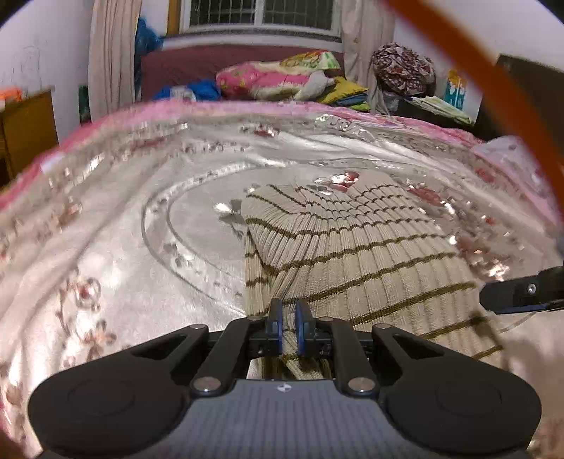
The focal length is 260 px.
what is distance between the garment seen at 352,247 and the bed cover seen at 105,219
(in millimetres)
277
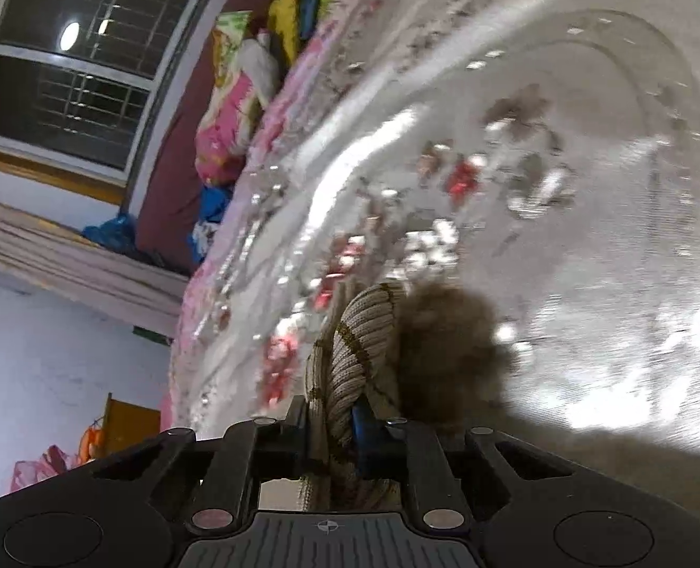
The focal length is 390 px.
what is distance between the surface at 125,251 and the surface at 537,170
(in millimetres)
2415
